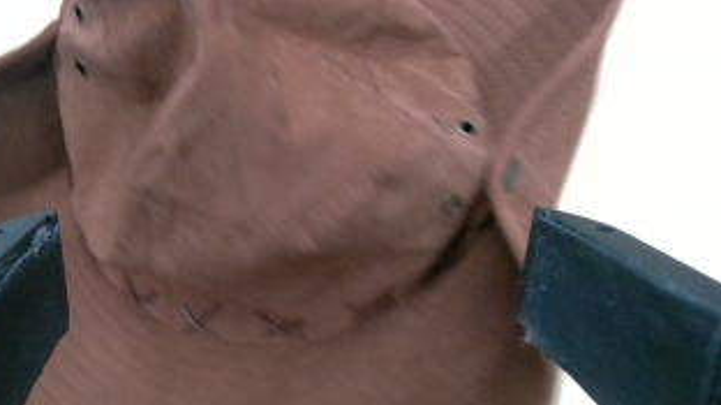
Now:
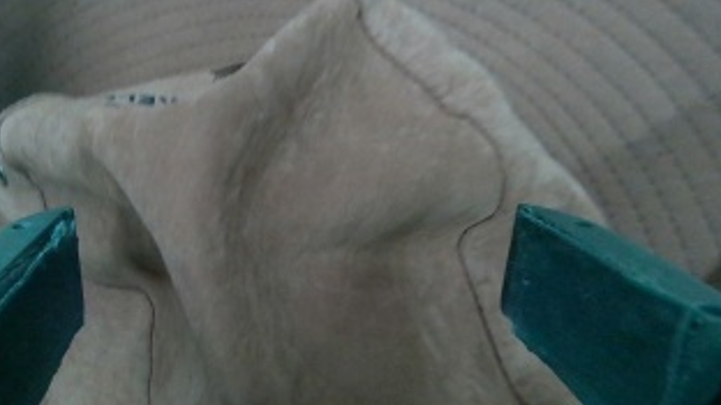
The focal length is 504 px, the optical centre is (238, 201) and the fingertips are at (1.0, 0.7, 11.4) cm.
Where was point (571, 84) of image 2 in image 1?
[465, 13]
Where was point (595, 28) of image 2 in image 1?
out of view
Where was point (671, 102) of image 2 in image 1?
[527, 15]
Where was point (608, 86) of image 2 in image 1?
[488, 11]
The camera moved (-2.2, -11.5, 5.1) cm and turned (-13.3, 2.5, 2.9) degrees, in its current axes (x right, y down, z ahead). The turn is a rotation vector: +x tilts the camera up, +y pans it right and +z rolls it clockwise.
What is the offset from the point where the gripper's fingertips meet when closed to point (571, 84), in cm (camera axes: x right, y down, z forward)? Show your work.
Match in image 1: (465, 13)
Lens distortion: small
Without the rotation = (465, 13) rotated by (13.3, -2.5, -2.9) degrees = (452, -143)
Disparity in y = -143 − 84 = -227 px
Pixels from centre = -143 − 201 = -344 px
Depth = (focal length × move down − pixels from centre × move ahead) / disparity = (504 × (-11.5) − (-344) × 5.1) / (-227) = (-5796 − (-1754.4)) / (-227) = -4041.6 / (-227) = 17.8 cm
Right of the camera ≈ 11.9 cm
Down from the camera ≈ -4.2 cm
Offset = (right, down, depth) − fingertips = (11.9, -4.2, 17.8) − (1.0, 0.7, 11.4) = (10.9, -4.9, 6.4) cm
Between the fingers? no
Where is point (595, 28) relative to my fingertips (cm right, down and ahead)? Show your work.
Match in image 1: out of view, so can't triangulate
Depth by eye ≈ 17.2 cm
Right of the camera ≈ 12.3 cm
Down from the camera ≈ -6.0 cm
Offset = (right, down, depth) − fingertips = (12.3, -6.0, 17.2) − (1.0, 0.7, 11.4) = (11.3, -6.7, 5.8) cm
Between the fingers? no
